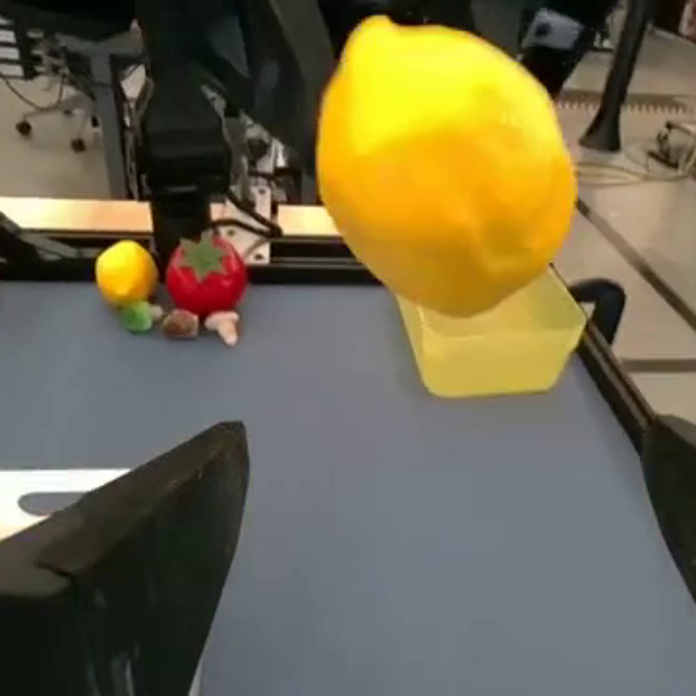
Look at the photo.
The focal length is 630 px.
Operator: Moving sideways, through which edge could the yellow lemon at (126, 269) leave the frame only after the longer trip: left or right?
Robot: right
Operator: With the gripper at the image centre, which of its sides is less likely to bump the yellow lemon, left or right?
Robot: right
